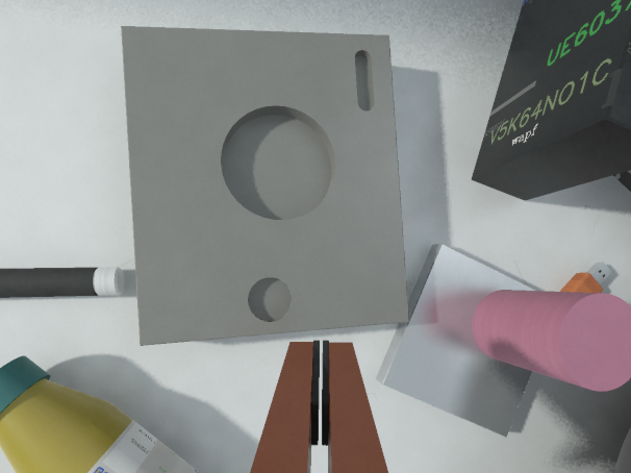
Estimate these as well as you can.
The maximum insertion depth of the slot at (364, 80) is 0.5 cm.
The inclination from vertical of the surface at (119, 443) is 34 deg.
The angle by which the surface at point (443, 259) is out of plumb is 90 deg.
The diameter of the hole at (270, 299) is 2.0 cm.
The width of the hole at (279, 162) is 5.3 cm.
